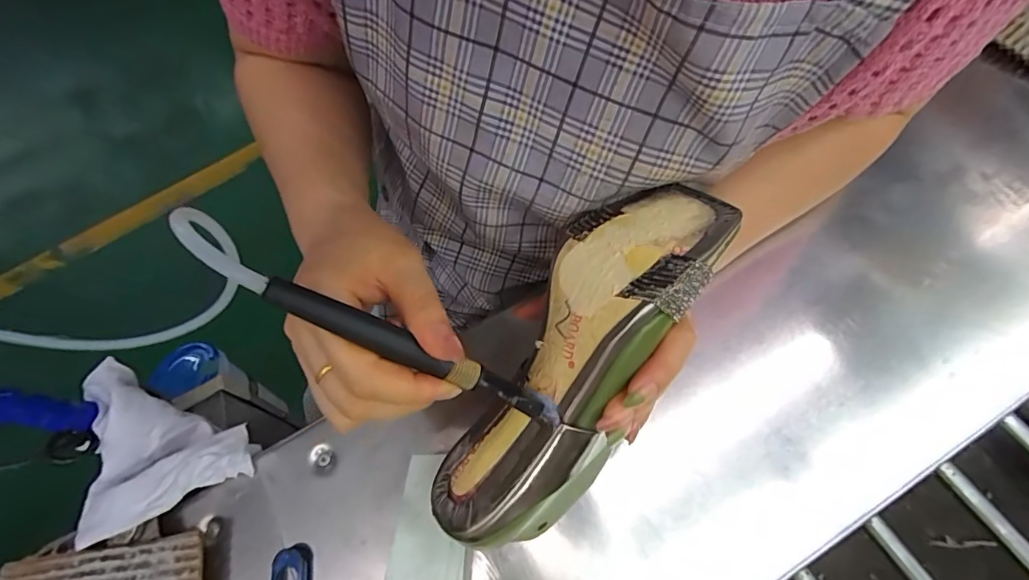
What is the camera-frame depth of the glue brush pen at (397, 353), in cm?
21.9
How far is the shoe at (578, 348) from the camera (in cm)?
25.5
